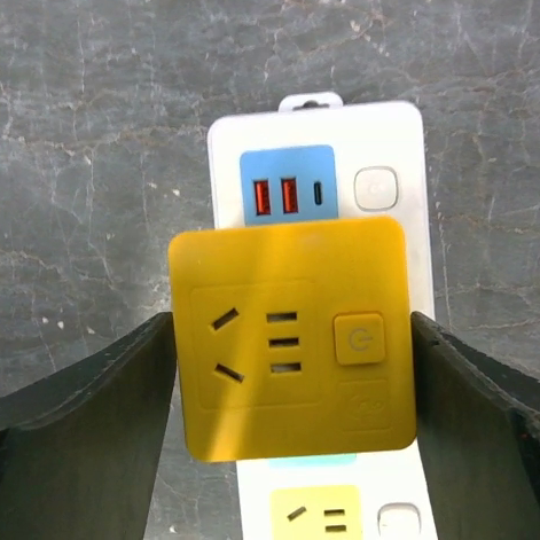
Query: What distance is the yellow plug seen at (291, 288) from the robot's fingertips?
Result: Measured at the fingertips, my distance to the yellow plug seen at (291, 288) is 2.9 cm.
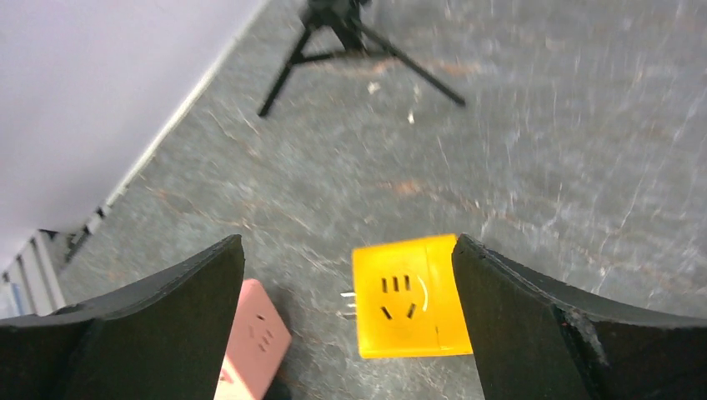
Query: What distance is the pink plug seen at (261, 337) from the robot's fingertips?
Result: Measured at the fingertips, my distance to the pink plug seen at (261, 337) is 13.0 cm.
